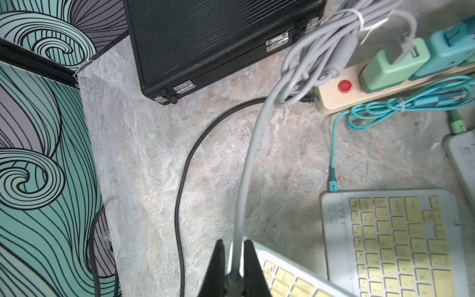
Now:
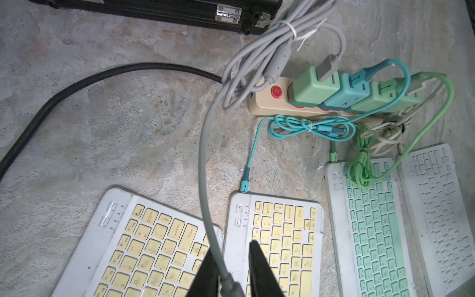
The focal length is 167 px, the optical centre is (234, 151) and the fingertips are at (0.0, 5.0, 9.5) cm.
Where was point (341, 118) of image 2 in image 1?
[452, 80]
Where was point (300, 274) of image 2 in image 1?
[431, 273]
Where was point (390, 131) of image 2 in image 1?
out of view
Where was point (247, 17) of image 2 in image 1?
[295, 32]
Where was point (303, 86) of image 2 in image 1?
[375, 75]
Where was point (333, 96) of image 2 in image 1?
[425, 66]
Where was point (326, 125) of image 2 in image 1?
[428, 97]
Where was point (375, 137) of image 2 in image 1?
out of view
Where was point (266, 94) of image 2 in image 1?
[333, 93]
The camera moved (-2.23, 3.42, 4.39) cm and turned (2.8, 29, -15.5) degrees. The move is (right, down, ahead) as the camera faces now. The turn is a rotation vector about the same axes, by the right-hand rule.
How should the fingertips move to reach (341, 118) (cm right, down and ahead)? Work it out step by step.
Match in image 1: (452, 80)
Lens distortion: small
With the camera's turn undone = (452, 80) rotated by (-2.8, -29, 15.5) degrees = (312, 142)
Disparity in x = 312 - 341 = -29 px
Pixels from centre = 312 - 234 = 78 px
Depth = (focal length * move right - pixels from centre * move ahead) / disparity = (167 * (-2.23) - 78 * 4.39) / (-29) = (-372.41 - 342.42) / (-29) = -714.83 / (-29) = 24.6 cm
Right of the camera ~ 15.8 cm
Down from the camera ~ -4.6 cm
From the fingertips = (right, down, depth) - fingertips = (15.8, -4.6, 24.6) - (0.0, 5.0, 9.5) = (15.8, -9.6, 15.1) cm
Between the fingers? no
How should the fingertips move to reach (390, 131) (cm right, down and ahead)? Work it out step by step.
Match in image 1: out of view, so can't triangulate
Depth by eye ~ 22.6 cm
Right of the camera ~ 21.3 cm
Down from the camera ~ -2.6 cm
From the fingertips = (right, down, depth) - fingertips = (21.3, -2.6, 22.6) - (0.0, 5.0, 9.5) = (21.3, -7.6, 13.1) cm
Between the fingers? no
